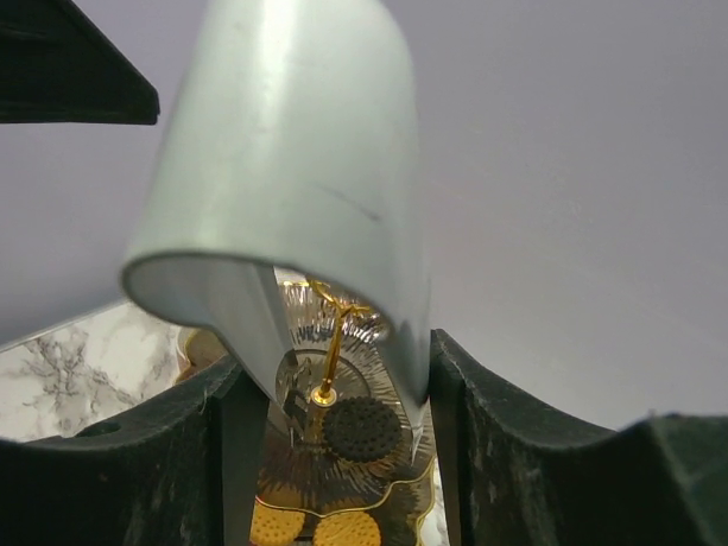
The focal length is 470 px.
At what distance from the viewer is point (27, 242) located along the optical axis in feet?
1.823

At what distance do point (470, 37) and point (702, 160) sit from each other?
0.791ft

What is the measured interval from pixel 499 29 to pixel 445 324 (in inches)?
13.99

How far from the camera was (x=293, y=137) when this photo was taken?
8.0 centimetres

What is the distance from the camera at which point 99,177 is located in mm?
575

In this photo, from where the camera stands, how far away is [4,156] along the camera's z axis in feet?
1.614

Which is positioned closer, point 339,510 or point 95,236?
point 339,510

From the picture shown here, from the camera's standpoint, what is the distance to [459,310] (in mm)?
603

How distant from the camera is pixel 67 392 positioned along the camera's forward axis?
53.0cm

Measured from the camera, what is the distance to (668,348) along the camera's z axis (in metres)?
0.432

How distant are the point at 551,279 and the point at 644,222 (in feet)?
0.369

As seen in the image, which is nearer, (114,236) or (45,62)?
(45,62)

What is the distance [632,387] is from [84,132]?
661 millimetres

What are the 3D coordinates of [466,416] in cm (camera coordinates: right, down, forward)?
(2.0, 2.8, 9.1)

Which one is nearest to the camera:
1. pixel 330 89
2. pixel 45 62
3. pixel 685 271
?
pixel 330 89

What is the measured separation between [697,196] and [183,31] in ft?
1.856

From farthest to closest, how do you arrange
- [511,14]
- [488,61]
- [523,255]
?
[523,255]
[488,61]
[511,14]

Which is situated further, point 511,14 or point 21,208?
point 21,208

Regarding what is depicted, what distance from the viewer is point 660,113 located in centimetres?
37.1

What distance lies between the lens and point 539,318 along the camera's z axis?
1.710ft

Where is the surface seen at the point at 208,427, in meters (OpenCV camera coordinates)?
(-0.029, 0.029, 0.087)

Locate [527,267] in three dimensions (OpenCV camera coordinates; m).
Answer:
(0.181, -0.006, 0.510)

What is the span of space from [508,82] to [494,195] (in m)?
0.116
